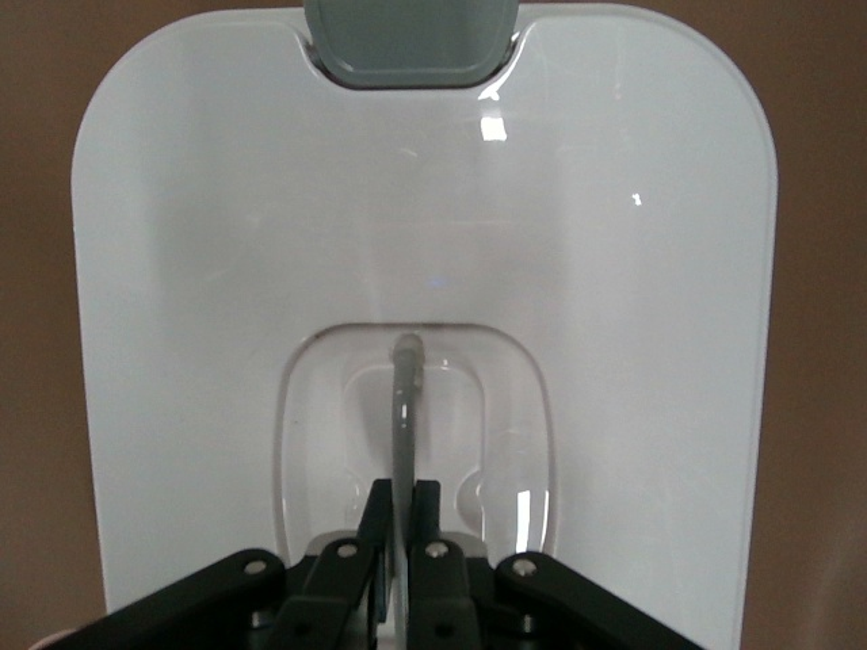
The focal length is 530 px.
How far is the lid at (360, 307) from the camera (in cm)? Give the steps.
Actual size ≈ 22.4 cm
Opposite edges: (79, 289), (767, 334)
Apparent size = √((767 - 79)² + (334 - 289)²) = 689 px
Depth = focal length · actual size / apparent size = 530 · 22.4 / 689 = 17.2 cm
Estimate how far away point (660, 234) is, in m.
0.161
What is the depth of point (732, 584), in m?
0.176
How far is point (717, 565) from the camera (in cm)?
17.5
